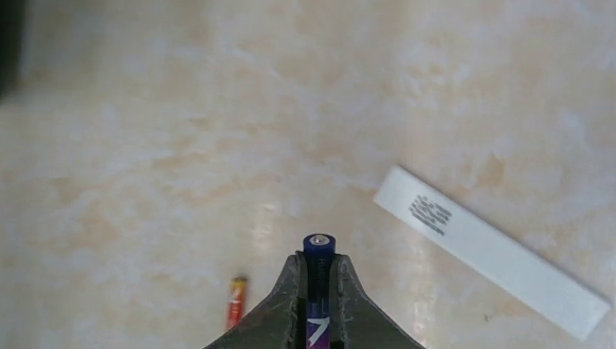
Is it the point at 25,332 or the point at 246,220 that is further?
the point at 25,332

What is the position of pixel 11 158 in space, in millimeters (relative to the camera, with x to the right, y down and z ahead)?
(-274, -15, 439)

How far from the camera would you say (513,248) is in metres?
0.269

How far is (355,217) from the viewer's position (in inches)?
12.19

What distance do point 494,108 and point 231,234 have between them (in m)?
0.204

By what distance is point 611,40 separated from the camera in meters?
0.259

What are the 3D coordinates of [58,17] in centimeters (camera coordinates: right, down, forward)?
(-22.2, -14.0, 42.8)

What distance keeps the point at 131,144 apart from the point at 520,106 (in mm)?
297

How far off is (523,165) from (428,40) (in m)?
0.101

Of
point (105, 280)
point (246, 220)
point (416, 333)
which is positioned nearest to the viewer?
point (416, 333)

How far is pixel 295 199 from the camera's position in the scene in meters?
0.327

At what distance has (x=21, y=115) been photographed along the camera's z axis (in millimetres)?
438

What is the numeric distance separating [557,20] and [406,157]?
12.1 centimetres

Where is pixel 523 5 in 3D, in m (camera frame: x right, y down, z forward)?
(0.133, -0.104, 0.280)

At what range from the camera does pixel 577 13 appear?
0.878 feet

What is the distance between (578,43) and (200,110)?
26.4cm

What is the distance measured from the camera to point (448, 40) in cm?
29.5

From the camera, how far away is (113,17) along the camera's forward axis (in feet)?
1.325

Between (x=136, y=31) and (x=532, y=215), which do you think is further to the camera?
(x=136, y=31)

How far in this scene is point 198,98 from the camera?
0.365 meters

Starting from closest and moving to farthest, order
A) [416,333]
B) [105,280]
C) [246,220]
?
[416,333], [246,220], [105,280]

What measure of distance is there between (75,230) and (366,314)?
0.376 meters

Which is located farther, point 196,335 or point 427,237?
point 196,335
